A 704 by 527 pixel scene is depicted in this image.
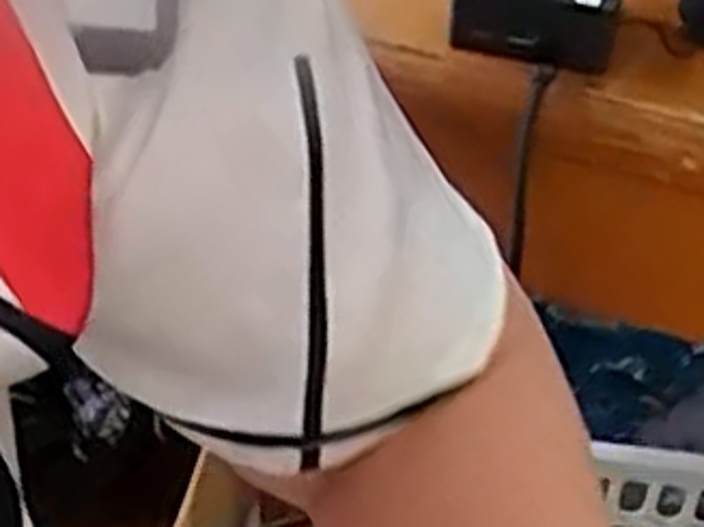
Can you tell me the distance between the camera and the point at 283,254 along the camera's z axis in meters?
0.30

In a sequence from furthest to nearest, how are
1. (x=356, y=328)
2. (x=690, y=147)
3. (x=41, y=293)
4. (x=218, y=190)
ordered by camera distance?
1. (x=690, y=147)
2. (x=356, y=328)
3. (x=218, y=190)
4. (x=41, y=293)

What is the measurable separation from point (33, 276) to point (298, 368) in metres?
0.09

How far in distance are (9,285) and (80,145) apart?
0.03m

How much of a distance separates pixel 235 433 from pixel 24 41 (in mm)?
139

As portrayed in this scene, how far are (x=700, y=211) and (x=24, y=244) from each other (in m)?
0.39

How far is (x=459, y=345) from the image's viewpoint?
0.34 metres

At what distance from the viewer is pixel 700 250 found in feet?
1.93

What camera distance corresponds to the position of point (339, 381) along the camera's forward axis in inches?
12.61

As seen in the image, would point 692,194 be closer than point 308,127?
No

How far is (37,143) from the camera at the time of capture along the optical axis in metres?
0.23

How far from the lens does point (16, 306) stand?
0.24 metres

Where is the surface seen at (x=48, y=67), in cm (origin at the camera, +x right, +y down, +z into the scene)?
(-5.1, -3.3, 23.0)

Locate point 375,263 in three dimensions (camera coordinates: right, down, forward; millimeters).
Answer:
(6, 0, 317)

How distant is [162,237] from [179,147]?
20 millimetres

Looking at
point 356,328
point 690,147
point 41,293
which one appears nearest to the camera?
point 41,293

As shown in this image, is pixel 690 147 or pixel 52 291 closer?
pixel 52 291

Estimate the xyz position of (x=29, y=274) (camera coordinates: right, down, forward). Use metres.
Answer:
(-0.057, 0.002, 0.239)

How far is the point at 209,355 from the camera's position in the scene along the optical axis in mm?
315

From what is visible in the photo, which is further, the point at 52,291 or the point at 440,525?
the point at 440,525

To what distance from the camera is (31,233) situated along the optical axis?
23.7 cm

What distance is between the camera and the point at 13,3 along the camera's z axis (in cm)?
22.7

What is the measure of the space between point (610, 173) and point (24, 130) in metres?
0.38
